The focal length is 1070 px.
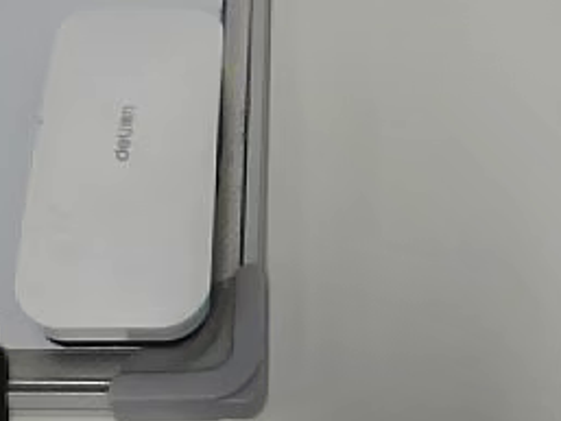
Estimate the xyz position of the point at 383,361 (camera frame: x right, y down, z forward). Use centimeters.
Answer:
(3.3, 4.8, 34.3)

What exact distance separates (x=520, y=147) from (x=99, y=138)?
151 millimetres

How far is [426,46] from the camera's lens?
414 mm

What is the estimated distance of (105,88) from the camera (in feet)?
1.252

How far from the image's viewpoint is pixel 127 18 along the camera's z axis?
1.307ft

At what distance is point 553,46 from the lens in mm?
412

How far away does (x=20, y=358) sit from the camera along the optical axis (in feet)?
1.105

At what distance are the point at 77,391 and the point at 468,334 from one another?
12.4 centimetres

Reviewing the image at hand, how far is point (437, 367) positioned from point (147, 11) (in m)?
0.169

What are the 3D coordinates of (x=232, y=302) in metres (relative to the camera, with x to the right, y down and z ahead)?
(-0.015, 0.029, 0.341)

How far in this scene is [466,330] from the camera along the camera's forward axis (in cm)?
34.8

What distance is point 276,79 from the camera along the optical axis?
0.407m

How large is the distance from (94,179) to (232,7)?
99mm

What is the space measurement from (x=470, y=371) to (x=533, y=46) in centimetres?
14.1

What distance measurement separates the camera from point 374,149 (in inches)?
15.29

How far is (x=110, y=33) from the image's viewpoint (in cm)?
39.7

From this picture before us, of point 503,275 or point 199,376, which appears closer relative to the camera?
point 199,376

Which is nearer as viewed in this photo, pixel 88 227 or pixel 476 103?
pixel 88 227

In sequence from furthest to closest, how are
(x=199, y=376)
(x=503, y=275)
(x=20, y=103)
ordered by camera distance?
(x=20, y=103)
(x=503, y=275)
(x=199, y=376)

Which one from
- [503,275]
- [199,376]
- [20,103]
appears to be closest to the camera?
[199,376]

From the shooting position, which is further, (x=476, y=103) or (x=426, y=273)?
(x=476, y=103)

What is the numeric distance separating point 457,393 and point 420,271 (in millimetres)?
44

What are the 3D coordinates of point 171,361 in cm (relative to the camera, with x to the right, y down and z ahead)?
(-3.3, 4.6, 33.2)
